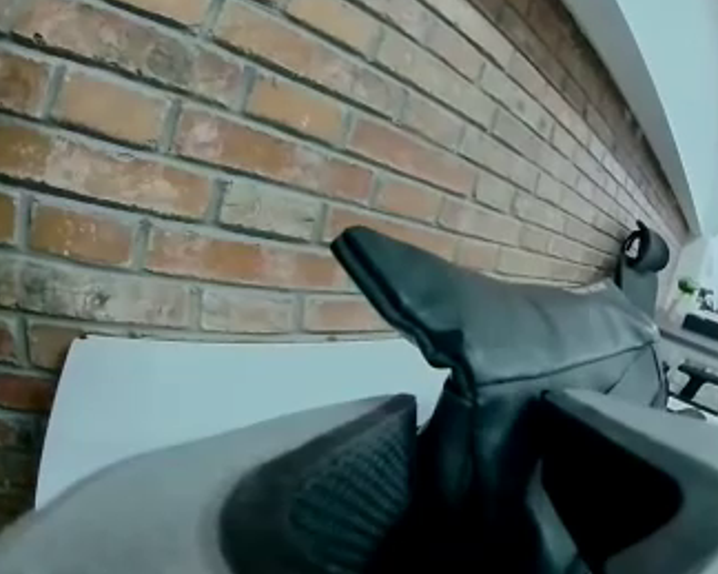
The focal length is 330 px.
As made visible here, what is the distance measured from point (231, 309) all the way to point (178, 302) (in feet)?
0.193

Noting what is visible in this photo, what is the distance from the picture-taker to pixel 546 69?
48.8 centimetres

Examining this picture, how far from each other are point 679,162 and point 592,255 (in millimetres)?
544

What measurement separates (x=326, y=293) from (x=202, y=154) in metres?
0.221

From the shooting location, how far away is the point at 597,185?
2.369ft

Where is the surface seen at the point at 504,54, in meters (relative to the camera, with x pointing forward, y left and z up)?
(0.435, -0.216, 0.388)

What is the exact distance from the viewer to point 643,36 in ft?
1.292

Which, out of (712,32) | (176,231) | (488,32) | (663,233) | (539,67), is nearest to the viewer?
(176,231)

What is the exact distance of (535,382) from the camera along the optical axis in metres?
0.095

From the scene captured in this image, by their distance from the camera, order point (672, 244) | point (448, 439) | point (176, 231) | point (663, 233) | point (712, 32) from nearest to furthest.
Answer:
point (448, 439)
point (176, 231)
point (712, 32)
point (663, 233)
point (672, 244)

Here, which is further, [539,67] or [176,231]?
[539,67]

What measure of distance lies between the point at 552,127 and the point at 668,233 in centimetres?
156.7

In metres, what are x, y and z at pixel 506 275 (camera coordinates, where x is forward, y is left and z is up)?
(0.639, -0.296, 0.018)

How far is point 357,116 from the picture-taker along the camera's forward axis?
1.260 ft

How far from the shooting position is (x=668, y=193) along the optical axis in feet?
3.755

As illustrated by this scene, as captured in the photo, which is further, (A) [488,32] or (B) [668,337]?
(B) [668,337]

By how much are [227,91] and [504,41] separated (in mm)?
433

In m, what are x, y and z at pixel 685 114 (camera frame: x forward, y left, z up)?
(0.655, -1.046, 0.568)

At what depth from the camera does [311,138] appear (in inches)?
14.66

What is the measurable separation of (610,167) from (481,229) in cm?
57.9

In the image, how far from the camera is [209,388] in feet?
1.121

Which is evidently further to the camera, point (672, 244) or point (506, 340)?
point (672, 244)

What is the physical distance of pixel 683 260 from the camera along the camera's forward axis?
176.1cm
